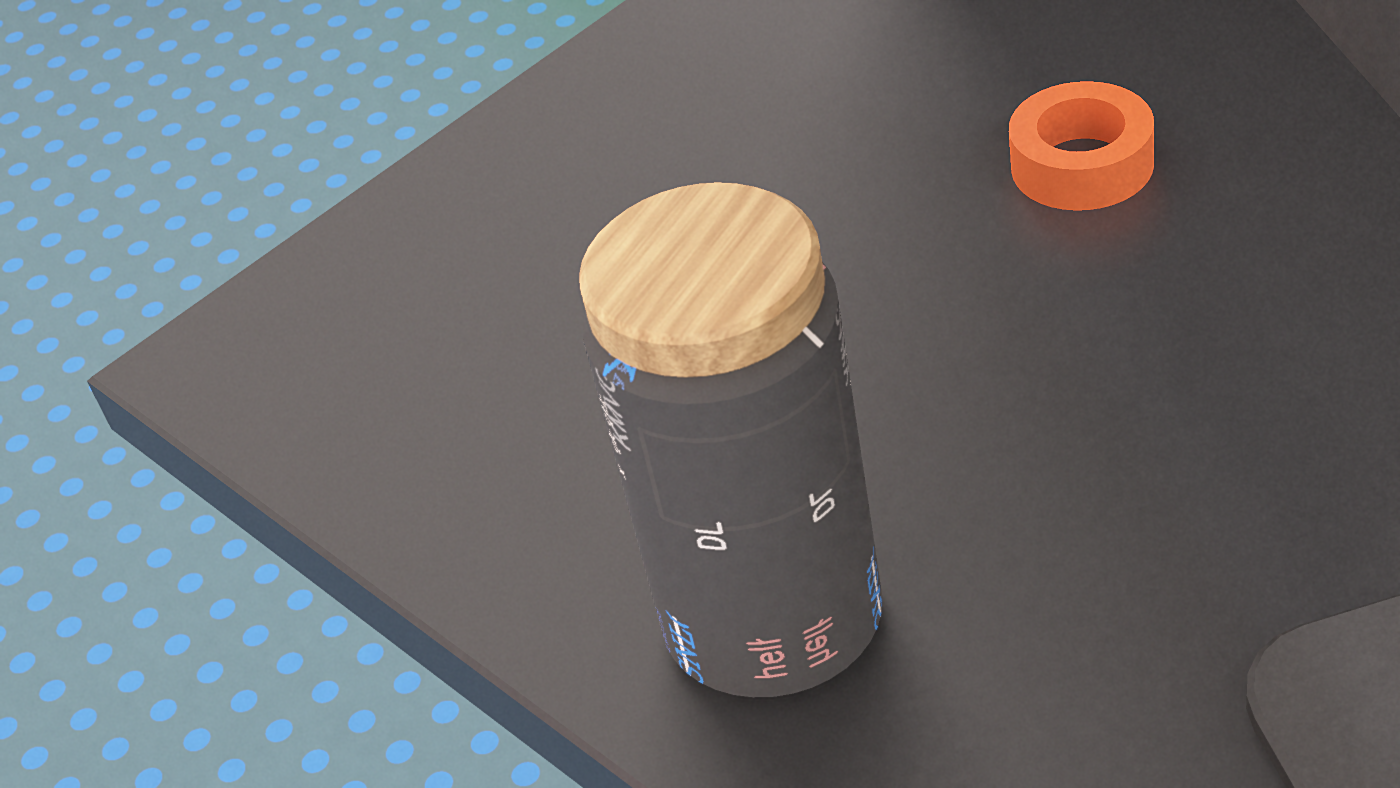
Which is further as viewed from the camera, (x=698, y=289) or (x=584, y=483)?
(x=584, y=483)

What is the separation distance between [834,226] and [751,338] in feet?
0.845

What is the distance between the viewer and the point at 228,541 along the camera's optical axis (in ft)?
6.596

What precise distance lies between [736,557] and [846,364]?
0.061m

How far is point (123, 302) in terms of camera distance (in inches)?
90.87

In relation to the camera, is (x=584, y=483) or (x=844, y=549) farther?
(x=584, y=483)

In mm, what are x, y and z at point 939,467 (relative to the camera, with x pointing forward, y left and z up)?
(664, -78, -24)

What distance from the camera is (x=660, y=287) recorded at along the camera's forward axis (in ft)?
1.707

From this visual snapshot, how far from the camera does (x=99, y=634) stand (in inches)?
76.72

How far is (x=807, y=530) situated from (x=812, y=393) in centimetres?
4.7

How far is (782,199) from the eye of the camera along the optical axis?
1.764 ft

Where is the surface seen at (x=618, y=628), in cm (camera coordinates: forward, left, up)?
(63.7, 2.5, -7.3)

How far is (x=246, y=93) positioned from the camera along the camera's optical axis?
257.2 cm

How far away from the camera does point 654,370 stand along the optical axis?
51.6cm

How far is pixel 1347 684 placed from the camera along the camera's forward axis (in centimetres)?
56.8

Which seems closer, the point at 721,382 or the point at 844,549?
the point at 721,382

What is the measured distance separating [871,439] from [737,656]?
4.59 inches
